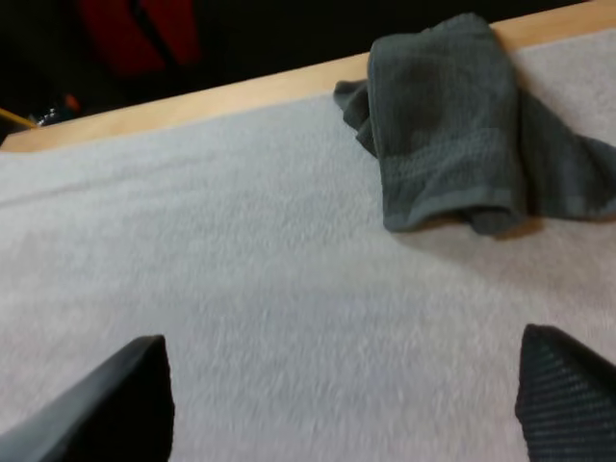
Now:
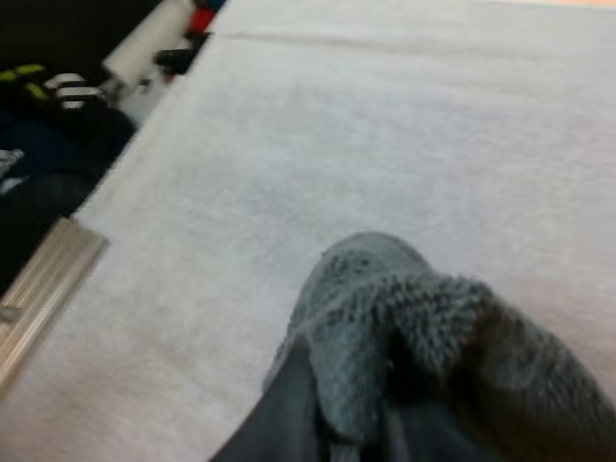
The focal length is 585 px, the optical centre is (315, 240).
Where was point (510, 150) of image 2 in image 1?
[195, 232]
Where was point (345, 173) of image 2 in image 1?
[67, 294]
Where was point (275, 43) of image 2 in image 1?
[10, 207]
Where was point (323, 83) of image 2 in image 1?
[50, 226]
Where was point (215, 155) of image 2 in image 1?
out of view
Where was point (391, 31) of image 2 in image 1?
[103, 170]
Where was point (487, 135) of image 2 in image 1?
[178, 226]
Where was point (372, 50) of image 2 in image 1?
[89, 189]
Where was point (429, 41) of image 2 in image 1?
[132, 170]
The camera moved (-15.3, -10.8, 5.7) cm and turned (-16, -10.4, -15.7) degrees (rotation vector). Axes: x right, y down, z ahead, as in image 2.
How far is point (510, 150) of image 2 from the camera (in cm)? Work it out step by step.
In image 1: (195, 232)
Lens distortion: small
With the camera's turn undone = (195, 232) rotated by (16, 10.4, 15.7) degrees = (329, 48)
Disparity in x = 329 - 510 = -181 px
Pixels from centre = 329 - 315 = 14 px
Depth = (focal length * move right - pixels from centre * move ahead) / disparity = (585 * (-15.3) - 14 * 5.7) / (-181) = (-8950.5 - 79.8) / (-181) = -9030.3 / (-181) = 49.9 cm
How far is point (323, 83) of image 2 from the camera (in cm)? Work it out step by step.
In image 1: (50, 226)
Lens distortion: small
With the camera's turn undone = (50, 226) rotated by (16, 10.4, 15.7) degrees = (193, 6)
Disparity in x = 193 - 323 = -130 px
Pixels from centre = 193 - 315 = -122 px
Depth = (focal length * move right - pixels from centre * move ahead) / disparity = (585 * (-15.3) - (-122) * 5.7) / (-130) = (-8950.5 - (-695.4)) / (-130) = -8255.1 / (-130) = 63.5 cm
